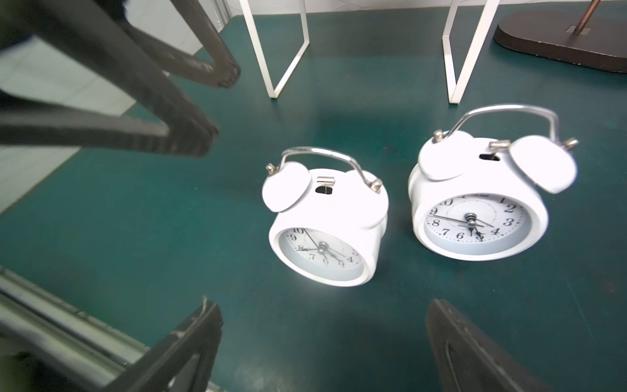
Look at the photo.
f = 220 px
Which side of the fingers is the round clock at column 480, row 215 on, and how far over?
Approximately 0.118 meters right.
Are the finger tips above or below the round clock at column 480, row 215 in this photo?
The finger tips appear below the round clock at column 480, row 215 in the photo.
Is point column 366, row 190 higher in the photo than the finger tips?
Yes.
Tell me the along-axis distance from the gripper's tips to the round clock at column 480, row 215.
Roughly 0.078 meters ahead of the tips.
